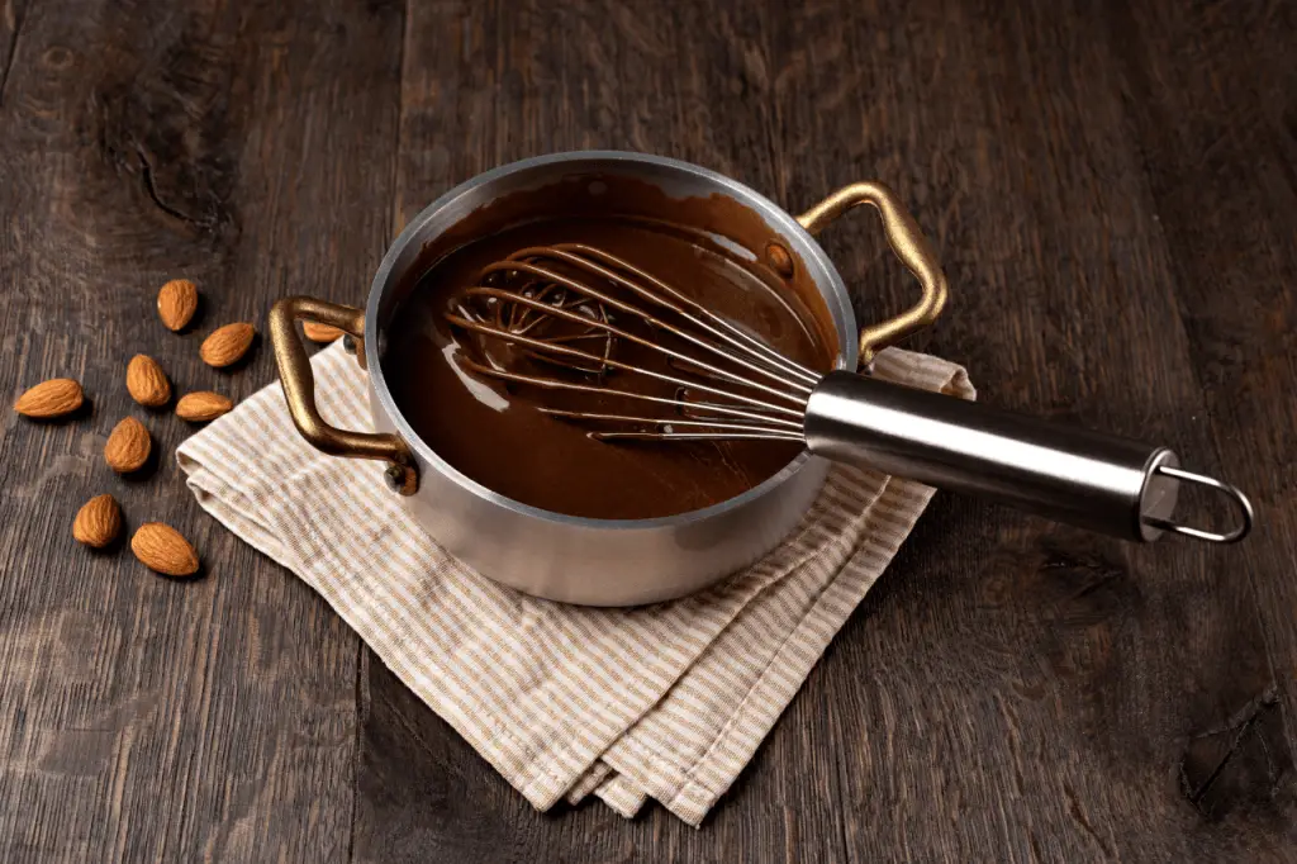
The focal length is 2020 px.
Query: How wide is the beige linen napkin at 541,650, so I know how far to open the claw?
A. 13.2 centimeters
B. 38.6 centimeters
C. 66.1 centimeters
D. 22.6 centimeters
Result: D. 22.6 centimeters
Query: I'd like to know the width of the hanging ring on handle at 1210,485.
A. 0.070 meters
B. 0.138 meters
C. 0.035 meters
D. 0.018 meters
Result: D. 0.018 meters
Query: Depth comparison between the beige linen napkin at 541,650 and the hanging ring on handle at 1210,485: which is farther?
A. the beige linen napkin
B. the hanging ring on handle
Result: A. the beige linen napkin
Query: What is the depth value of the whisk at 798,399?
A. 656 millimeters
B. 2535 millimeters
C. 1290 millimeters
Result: A. 656 millimeters
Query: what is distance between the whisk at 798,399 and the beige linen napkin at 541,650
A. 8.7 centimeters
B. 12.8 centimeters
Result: B. 12.8 centimeters
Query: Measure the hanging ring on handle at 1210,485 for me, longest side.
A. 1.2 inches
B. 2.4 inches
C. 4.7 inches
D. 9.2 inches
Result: A. 1.2 inches
